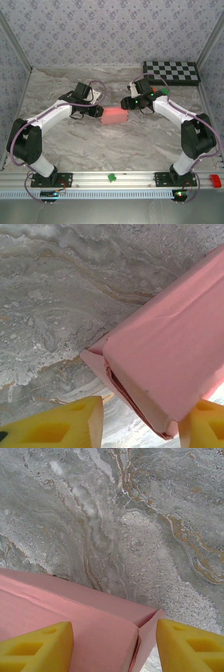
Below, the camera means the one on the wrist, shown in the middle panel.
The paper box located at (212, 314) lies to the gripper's right.
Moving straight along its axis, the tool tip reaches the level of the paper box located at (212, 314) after 1.7 centimetres.
